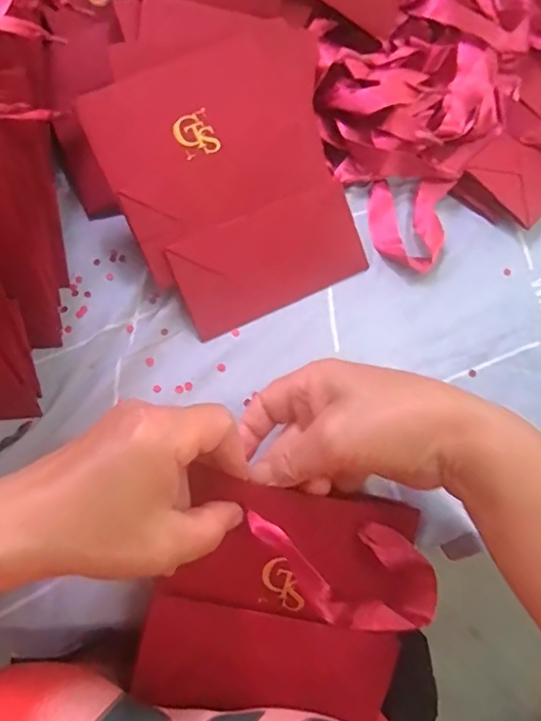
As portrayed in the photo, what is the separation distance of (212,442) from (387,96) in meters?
0.314

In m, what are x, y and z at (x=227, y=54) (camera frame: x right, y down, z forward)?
(-0.032, -0.225, 0.375)

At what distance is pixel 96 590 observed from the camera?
0.298 metres

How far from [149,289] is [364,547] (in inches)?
8.77

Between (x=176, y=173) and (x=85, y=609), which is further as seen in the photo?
(x=176, y=173)

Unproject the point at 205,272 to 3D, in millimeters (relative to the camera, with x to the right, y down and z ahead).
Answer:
(-46, -61, 358)

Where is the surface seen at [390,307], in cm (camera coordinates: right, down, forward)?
(8.8, -4.0, 38.4)

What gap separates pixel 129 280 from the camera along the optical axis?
0.371 m

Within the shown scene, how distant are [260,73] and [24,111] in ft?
0.577

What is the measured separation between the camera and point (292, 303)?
0.379 meters

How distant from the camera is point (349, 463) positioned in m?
0.243

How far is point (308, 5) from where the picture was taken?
1.387ft

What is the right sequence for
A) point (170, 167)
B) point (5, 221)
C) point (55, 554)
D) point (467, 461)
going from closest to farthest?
point (55, 554) < point (467, 461) < point (5, 221) < point (170, 167)

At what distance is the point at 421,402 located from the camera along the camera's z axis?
242 millimetres

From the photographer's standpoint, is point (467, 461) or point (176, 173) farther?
point (176, 173)

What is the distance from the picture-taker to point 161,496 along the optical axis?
8.66 inches

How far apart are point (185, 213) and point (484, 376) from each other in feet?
0.778

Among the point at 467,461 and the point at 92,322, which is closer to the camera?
the point at 467,461

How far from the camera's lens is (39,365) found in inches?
13.53

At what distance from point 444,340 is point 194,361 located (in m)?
0.180

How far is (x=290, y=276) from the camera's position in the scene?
14.89 inches

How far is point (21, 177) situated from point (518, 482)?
0.303 meters

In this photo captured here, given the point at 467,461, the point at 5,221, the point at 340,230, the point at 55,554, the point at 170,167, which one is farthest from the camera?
the point at 340,230
